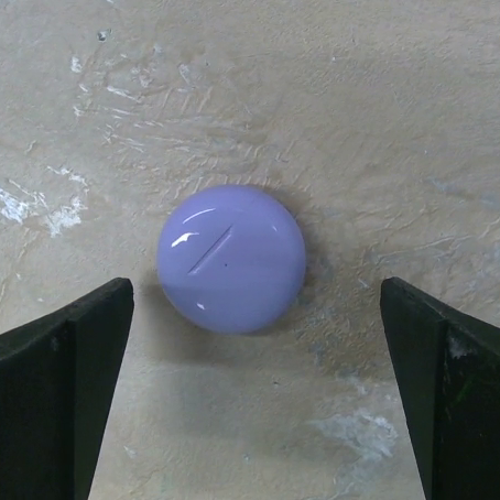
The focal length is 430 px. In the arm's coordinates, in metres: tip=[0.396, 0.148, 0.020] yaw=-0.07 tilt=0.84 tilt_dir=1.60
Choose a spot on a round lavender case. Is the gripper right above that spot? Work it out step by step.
Round lavender case: at (231, 251)
Spot straight below the gripper: (256, 287)
Error right in the picture ~ -0.006 m
Error up in the picture ~ 0.014 m
Picture right, in the arm's axes = (cos(yaw), sin(yaw)) = (cos(-0.07), sin(-0.07)) = (0.998, -0.070)
Picture up, in the arm's axes = (-sin(yaw), cos(yaw)) = (0.070, 0.998)
Move = error right * picture right + error up * picture up = -0.006 * (0.998, -0.070) + 0.014 * (0.070, 0.998) = (-0.005, 0.014) m
Target = tip + move = (0.396, 0.148) + (-0.005, 0.014) = (0.391, 0.162) m
Length of the move = sqrt((-0.005)**2 + 0.014**2) = 0.015 m
Lined up (within 0.02 m)? 0.015 < 0.02, so yes
